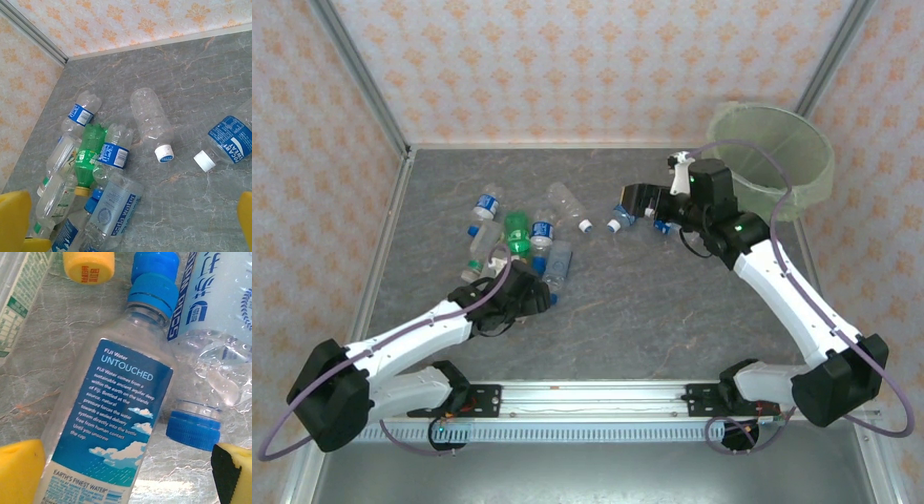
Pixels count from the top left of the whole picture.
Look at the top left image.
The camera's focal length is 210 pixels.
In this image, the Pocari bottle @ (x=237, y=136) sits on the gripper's right.
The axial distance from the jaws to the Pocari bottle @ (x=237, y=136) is 0.19 meters.
